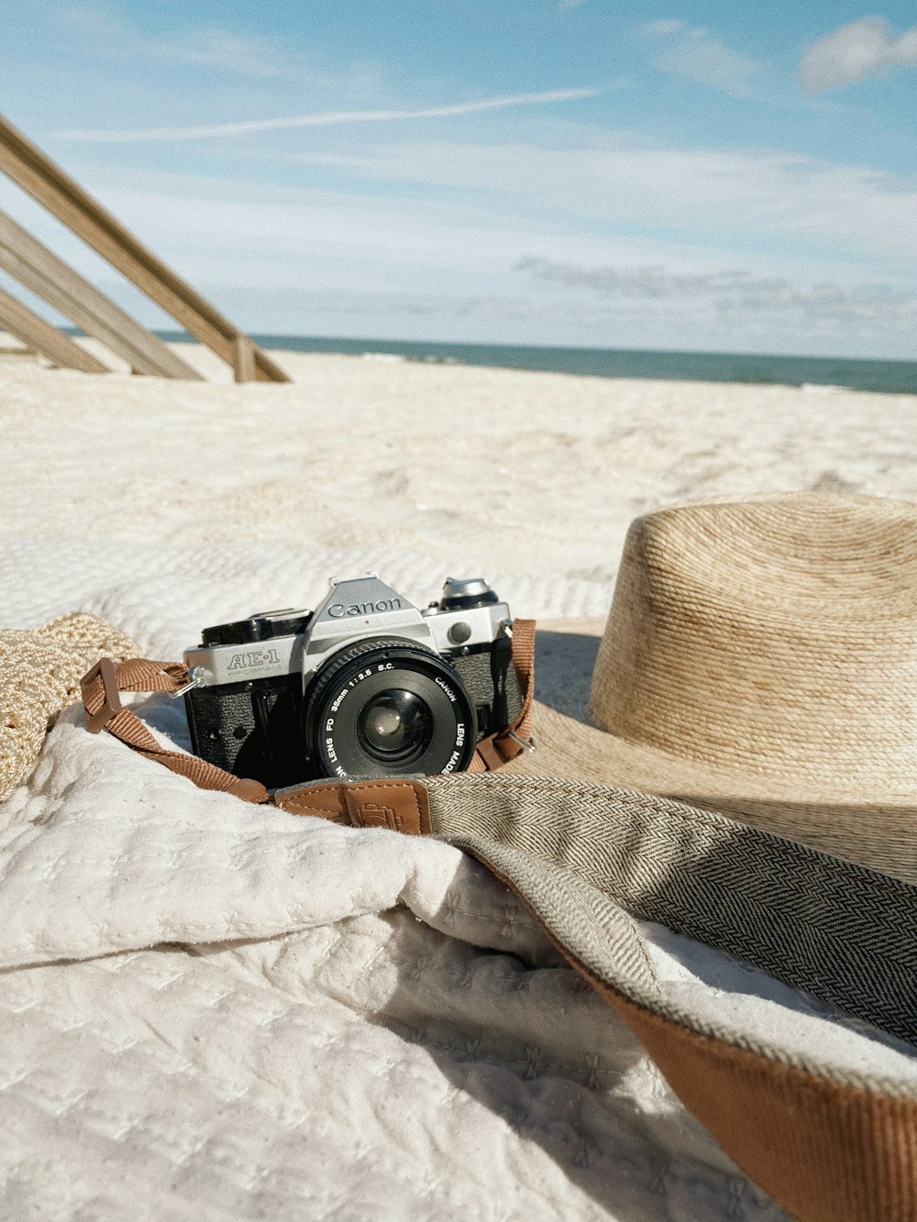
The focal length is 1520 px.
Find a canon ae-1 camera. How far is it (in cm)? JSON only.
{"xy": [356, 686], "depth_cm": 60.8}
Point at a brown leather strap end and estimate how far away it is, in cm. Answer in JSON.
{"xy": [363, 804], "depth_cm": 56.8}
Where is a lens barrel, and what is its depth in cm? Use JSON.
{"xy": [388, 712], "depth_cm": 61.8}
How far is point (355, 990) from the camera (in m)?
0.49
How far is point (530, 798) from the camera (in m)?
0.56
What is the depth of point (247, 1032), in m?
0.47
